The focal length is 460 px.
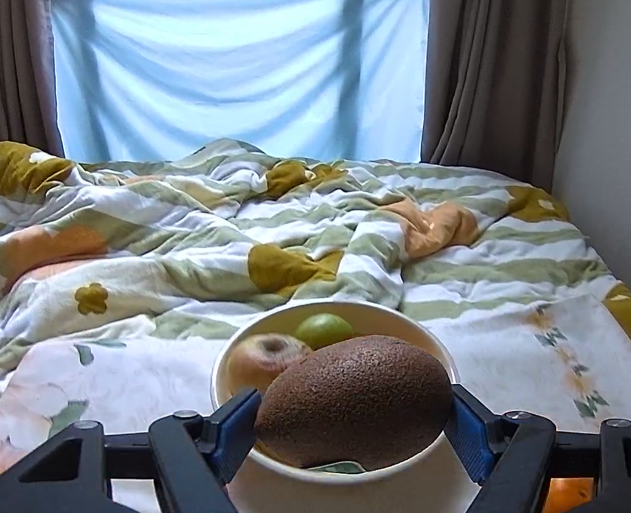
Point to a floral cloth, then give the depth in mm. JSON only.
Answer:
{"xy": [537, 360], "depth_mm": 395}

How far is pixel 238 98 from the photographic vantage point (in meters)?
1.463

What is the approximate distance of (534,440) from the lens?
84 mm

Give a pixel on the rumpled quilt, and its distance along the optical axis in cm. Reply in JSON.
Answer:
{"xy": [169, 244], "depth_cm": 90.3}

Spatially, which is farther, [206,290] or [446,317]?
[206,290]

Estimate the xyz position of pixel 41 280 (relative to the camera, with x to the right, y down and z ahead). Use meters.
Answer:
(-0.529, 0.036, 0.770)

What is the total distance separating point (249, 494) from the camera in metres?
0.289

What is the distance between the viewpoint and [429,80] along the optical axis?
4.415ft

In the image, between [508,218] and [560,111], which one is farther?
[560,111]

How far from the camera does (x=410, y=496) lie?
0.285 m

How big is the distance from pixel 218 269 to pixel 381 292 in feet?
0.943

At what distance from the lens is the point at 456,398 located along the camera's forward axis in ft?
0.404

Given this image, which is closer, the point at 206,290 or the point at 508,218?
the point at 206,290

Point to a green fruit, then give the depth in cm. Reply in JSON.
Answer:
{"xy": [324, 330], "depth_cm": 36.6}

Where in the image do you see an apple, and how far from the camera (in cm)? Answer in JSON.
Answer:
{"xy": [264, 364], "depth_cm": 31.2}

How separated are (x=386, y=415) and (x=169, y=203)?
3.077 feet

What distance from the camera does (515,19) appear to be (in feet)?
3.865

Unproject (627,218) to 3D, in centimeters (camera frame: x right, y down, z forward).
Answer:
(77.5, -11.1, 95.6)

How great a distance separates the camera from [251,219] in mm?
1064

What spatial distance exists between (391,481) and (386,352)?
8.66 inches

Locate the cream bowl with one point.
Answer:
(230,354)

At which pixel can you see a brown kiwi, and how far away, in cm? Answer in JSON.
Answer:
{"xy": [353, 403], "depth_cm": 11.5}

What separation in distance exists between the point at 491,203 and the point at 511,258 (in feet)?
0.708
